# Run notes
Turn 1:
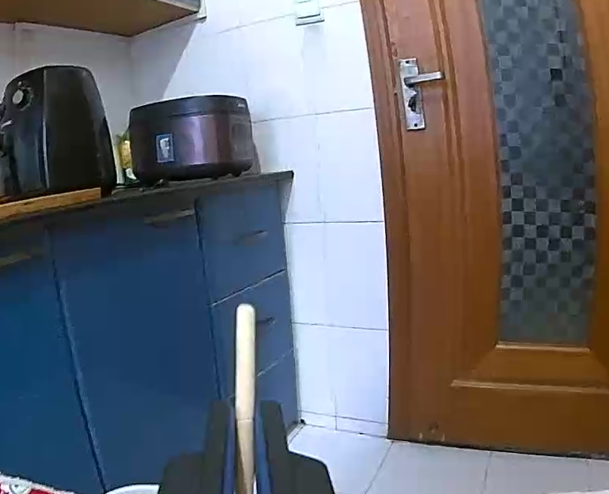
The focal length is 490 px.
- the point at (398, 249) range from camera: 1.26 m
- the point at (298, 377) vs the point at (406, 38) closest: the point at (406, 38)
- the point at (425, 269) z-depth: 1.24 m
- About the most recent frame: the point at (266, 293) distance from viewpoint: 1.30 m
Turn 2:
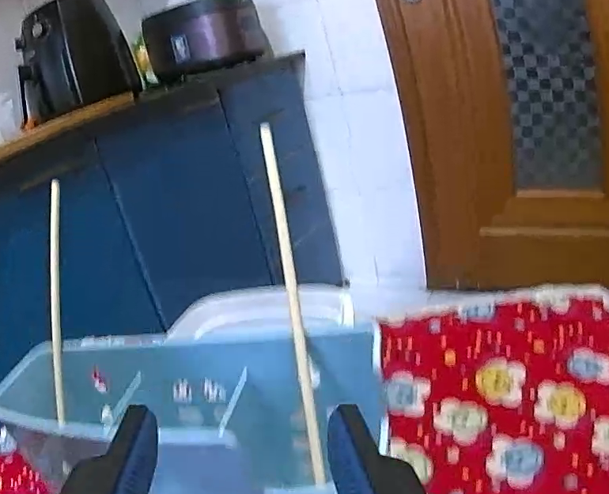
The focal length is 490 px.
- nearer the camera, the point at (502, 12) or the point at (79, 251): the point at (79, 251)
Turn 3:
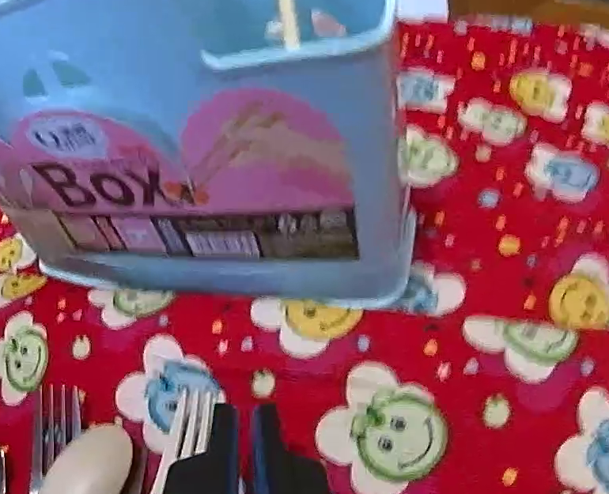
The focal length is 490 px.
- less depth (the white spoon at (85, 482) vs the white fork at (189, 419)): the white spoon
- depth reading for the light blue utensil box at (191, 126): 0.13 m
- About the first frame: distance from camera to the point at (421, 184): 1.20 m
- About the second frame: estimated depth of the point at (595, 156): 1.13 m
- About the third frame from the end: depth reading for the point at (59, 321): 0.69 m
